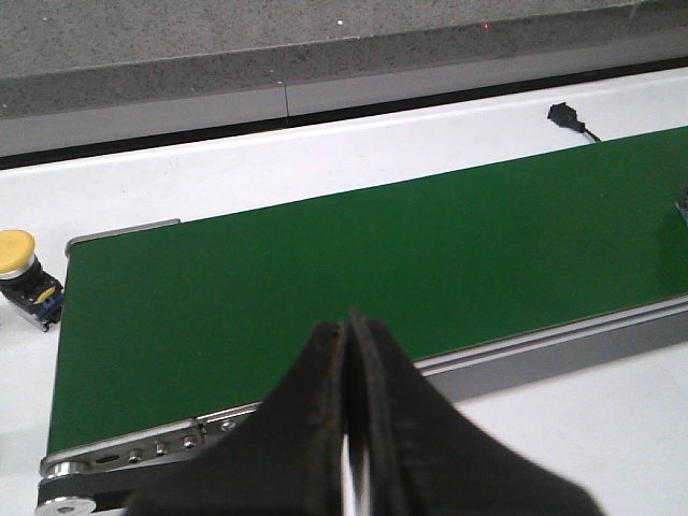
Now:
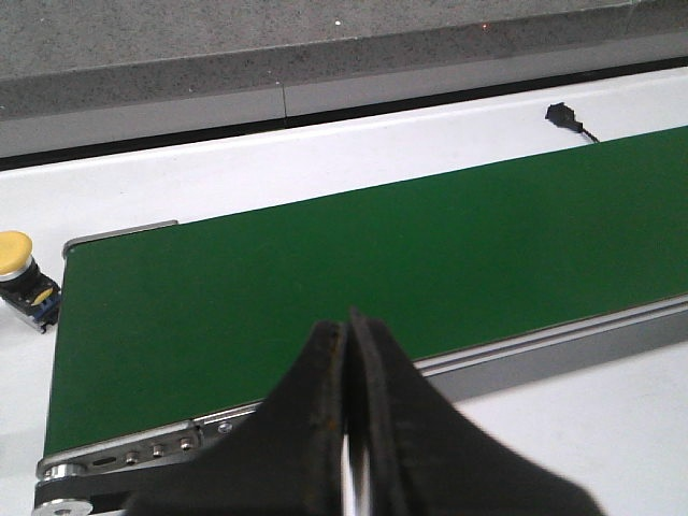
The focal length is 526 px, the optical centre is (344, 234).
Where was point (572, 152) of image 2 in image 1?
[574, 151]
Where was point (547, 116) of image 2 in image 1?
[549, 116]
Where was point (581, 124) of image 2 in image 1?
[583, 124]
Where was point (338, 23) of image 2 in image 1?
[340, 22]
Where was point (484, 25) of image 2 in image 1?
[486, 25]
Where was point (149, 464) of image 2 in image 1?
[153, 462]
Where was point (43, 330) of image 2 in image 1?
[46, 328]
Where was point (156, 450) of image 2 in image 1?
[159, 449]
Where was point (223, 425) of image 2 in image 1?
[226, 423]
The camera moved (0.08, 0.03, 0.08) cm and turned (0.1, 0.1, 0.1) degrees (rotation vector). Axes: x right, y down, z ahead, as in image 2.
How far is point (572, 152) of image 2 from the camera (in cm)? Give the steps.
Same point in image 1: (574, 151)
Lens distortion: small
With the camera's turn undone = (574, 151) rotated by (-0.1, -0.1, -0.1) degrees = (573, 152)
Parallax in x = 573 − 572 = 1 px, too small to triangulate
Estimated depth ≈ 42.5 cm
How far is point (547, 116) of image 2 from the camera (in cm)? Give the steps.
Same point in image 1: (549, 116)
Lens distortion: small
With the camera's turn undone = (549, 116) rotated by (-0.1, -0.1, -0.1) degrees = (548, 117)
Parallax in x = 548 − 547 = 1 px, too small to triangulate
Estimated depth ≈ 56.5 cm
